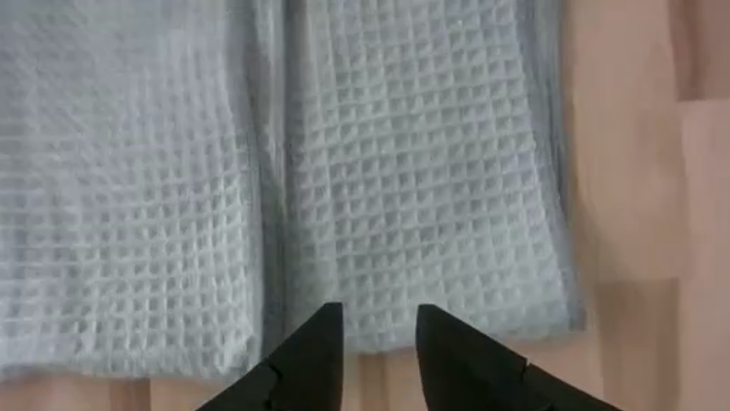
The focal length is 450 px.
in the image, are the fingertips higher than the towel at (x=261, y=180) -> no
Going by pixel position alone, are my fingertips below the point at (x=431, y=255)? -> yes
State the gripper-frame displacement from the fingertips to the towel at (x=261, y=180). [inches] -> 1.7 left, 0.8 up and 3.3 forward
